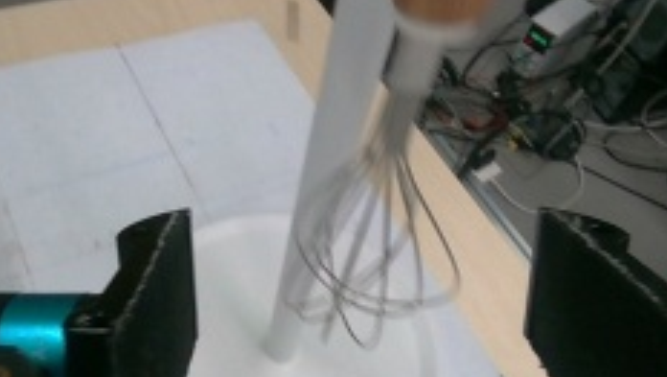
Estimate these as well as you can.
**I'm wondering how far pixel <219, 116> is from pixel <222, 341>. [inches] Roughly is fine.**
Approximately 8 inches.

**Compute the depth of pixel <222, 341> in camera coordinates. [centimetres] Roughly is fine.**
39 centimetres or so.

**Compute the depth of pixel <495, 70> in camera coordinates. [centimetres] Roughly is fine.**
Its depth is about 171 centimetres.

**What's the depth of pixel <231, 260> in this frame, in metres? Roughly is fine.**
Estimated at 0.42 metres.

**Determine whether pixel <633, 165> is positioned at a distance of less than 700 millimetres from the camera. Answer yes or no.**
no

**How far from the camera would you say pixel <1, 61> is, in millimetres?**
I'd estimate 533 millimetres.

